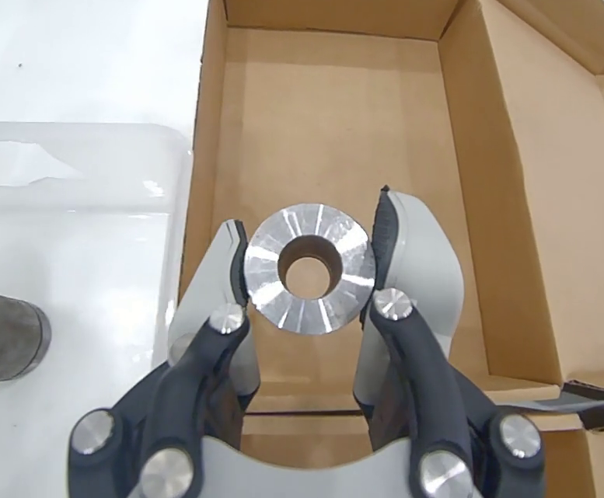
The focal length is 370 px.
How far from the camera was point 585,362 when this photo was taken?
213 millimetres

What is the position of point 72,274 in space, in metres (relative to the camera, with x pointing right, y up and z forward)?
(-0.163, -0.018, 0.270)

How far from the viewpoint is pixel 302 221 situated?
4.44 inches

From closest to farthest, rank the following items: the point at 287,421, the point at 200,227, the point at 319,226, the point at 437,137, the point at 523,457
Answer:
the point at 523,457 < the point at 319,226 < the point at 287,421 < the point at 200,227 < the point at 437,137

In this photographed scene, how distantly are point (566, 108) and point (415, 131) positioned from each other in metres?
0.135

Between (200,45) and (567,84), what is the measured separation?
343 mm

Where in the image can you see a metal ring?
(340, 297)

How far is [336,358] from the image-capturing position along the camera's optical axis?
26.2 cm

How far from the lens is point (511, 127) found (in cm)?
24.3

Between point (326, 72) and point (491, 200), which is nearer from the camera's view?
point (491, 200)

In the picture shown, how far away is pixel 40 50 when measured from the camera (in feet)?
1.042

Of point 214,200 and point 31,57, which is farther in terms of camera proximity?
point 31,57

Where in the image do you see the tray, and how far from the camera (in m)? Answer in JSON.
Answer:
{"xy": [41, 240], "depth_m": 0.275}

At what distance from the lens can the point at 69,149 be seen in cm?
20.6

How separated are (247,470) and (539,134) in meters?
0.293

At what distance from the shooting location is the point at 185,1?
340 millimetres

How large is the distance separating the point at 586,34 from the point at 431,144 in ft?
0.687

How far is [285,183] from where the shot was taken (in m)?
0.293

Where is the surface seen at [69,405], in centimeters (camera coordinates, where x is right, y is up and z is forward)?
(-15.1, -10.1, 24.9)
